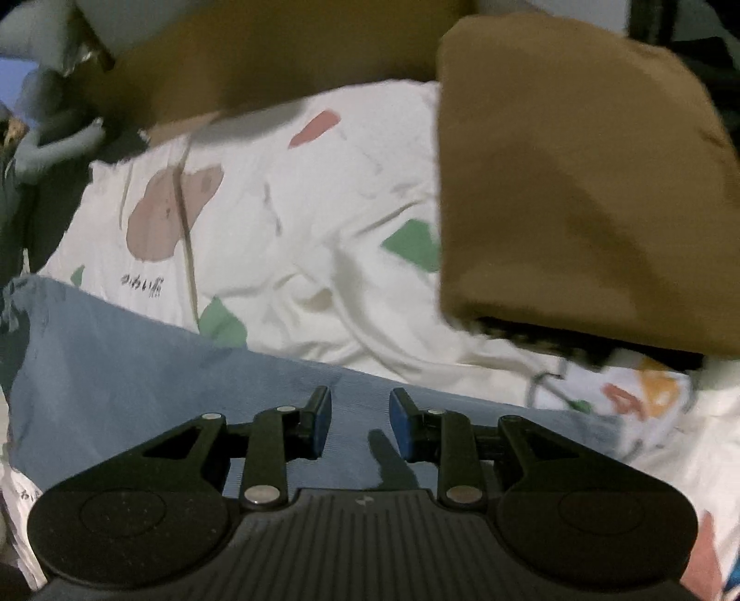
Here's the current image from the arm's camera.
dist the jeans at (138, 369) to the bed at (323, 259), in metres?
0.223 m
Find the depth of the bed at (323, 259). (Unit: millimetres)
276 mm
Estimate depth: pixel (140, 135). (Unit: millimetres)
600 mm
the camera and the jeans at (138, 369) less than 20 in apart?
Yes
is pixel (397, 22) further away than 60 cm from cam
No
